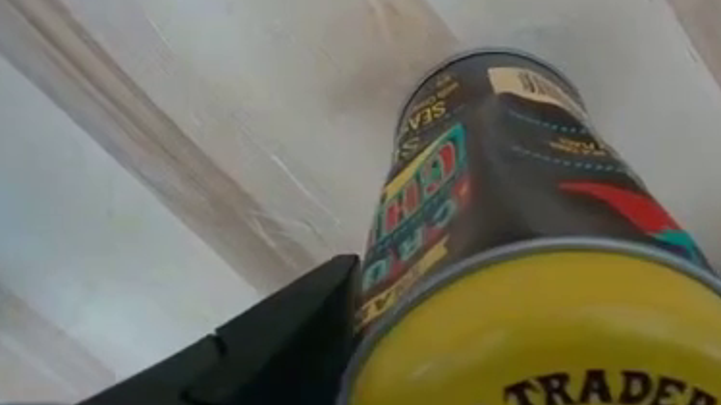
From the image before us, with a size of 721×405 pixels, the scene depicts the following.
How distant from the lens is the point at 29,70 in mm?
162

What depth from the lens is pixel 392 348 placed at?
0.209 ft

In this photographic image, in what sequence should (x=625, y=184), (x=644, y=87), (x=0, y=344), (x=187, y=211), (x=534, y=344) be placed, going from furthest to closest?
(x=0, y=344), (x=187, y=211), (x=644, y=87), (x=625, y=184), (x=534, y=344)

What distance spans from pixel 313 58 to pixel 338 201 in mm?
38

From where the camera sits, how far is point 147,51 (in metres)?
0.157

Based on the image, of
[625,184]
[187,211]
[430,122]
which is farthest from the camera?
[187,211]

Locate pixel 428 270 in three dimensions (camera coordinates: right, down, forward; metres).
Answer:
(0.008, 0.008, 0.071)

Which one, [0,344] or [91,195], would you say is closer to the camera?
[91,195]

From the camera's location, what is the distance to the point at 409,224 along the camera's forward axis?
8.9 cm

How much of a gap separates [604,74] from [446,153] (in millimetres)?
66

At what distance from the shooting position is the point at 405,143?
126 millimetres

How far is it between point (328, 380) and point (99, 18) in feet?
0.364

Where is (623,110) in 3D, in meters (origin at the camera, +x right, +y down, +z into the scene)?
(0.065, -0.023, 0.147)

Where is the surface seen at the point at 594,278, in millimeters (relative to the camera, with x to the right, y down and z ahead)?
(23, 7, 58)

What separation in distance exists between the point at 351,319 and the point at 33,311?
0.140m

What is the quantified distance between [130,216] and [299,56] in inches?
2.54

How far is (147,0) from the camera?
5.96 inches

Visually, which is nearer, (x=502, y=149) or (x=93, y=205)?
(x=502, y=149)

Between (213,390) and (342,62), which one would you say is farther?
(342,62)

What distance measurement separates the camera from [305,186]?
0.545 feet

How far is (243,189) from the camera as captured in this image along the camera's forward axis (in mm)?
169

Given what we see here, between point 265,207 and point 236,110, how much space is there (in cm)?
2.7

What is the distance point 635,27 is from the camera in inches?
5.45
